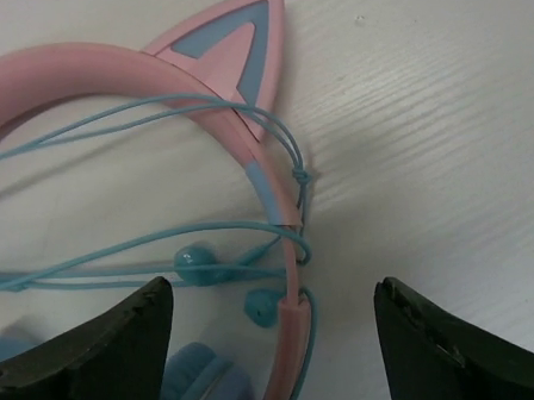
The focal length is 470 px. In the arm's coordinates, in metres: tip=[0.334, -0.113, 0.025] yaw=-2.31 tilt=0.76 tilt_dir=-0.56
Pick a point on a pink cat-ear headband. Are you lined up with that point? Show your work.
Pink cat-ear headband: pixel (222, 55)
Where the gripper would land, going straight down: (280, 277)
Error right in the image ≈ -0.019 m
Error up in the image ≈ 0.076 m
Image right, in the arm's axes = (cos(yaw), sin(yaw)) = (cos(-2.31), sin(-2.31)) = (-0.674, -0.739)
Image up, in the arm's axes = (-sin(yaw), cos(yaw)) = (0.739, -0.674)
Move = error right * image right + error up * image up = -0.019 * (-0.674, -0.739) + 0.076 * (0.739, -0.674) = (0.069, -0.037) m
Goal = tip + move = (0.334, -0.113) + (0.069, -0.037) = (0.403, -0.150) m
Length of the move = sqrt(0.069^2 + (-0.037)^2) = 0.078 m
Lined up (within 0.02 m)? 0.078 >= 0.02, so no
